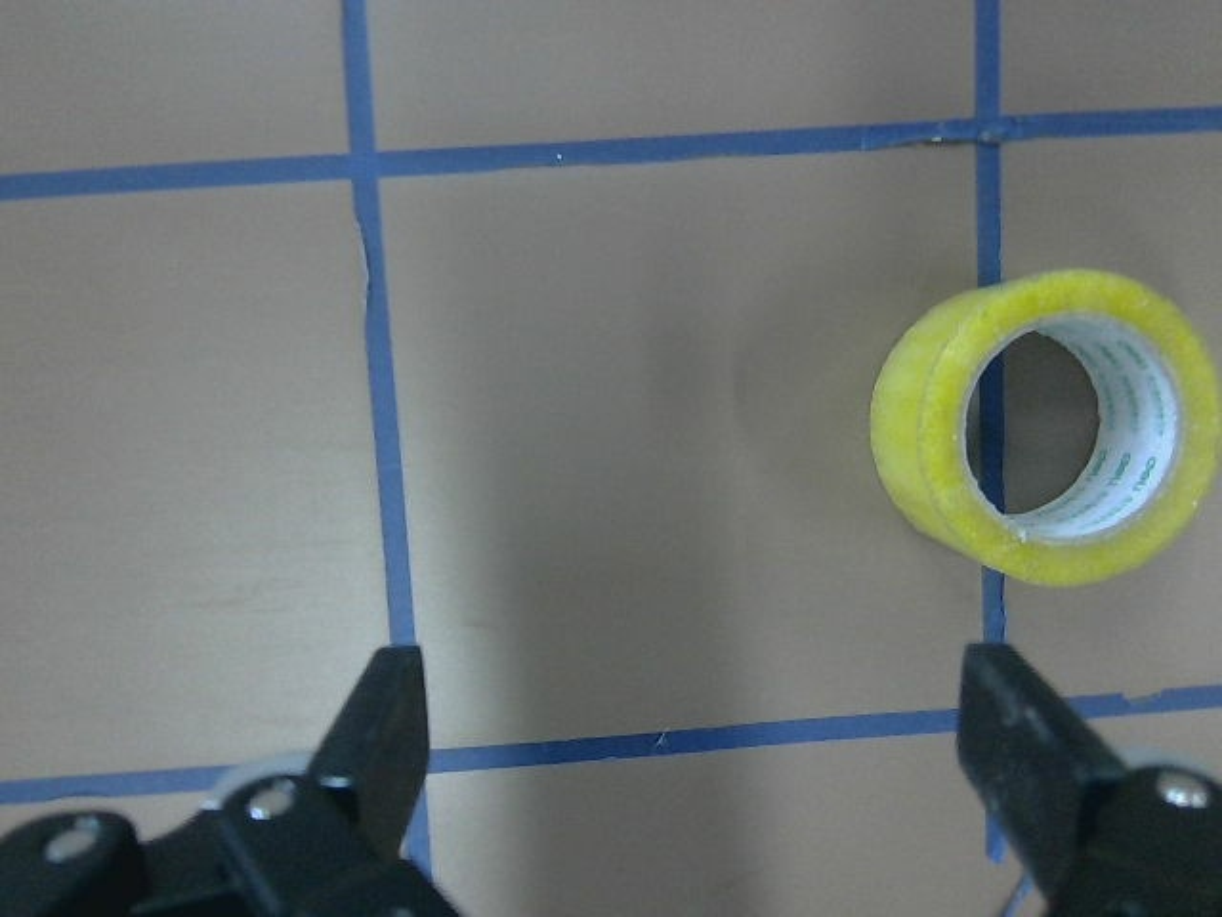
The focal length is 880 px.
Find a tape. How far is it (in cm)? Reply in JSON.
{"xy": [1138, 488], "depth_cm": 33.1}
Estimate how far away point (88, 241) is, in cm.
34.8
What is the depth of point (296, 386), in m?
0.356
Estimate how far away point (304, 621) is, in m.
0.362
